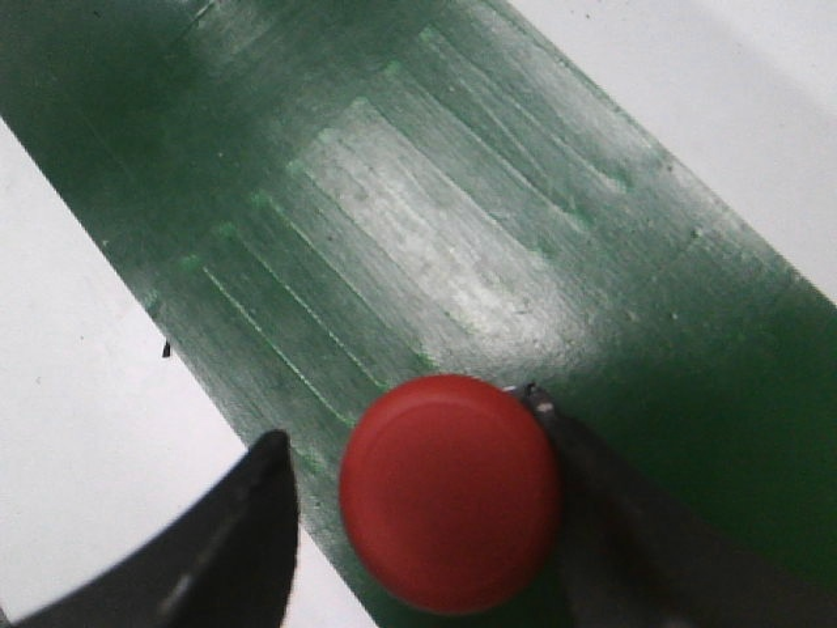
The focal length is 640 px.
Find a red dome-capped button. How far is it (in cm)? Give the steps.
Pixel: (451, 491)
Edges: (340, 493), (559, 493)
Size in pixels = 559 - 340 = 219 px
Physical size ≈ 3.9 cm
Distance = focal length * physical size / size in pixels = 640 * 3.9 / 219 = 11.4 cm
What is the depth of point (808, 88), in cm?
24.2
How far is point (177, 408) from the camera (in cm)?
27.7
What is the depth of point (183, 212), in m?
0.209
